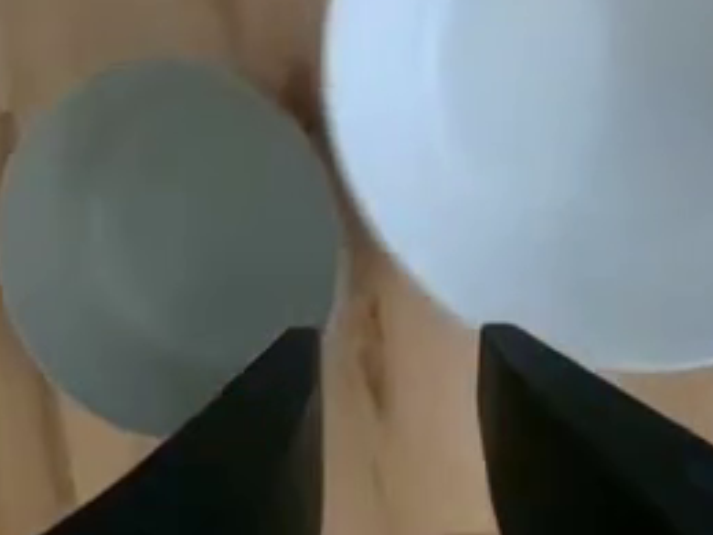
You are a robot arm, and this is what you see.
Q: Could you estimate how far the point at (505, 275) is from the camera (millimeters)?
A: 256 millimeters
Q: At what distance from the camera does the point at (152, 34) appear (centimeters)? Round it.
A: 41 centimeters
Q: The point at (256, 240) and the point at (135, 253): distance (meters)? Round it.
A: 0.06 meters
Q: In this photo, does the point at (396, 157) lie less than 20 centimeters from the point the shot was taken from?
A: No
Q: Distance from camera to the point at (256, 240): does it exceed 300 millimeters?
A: Yes
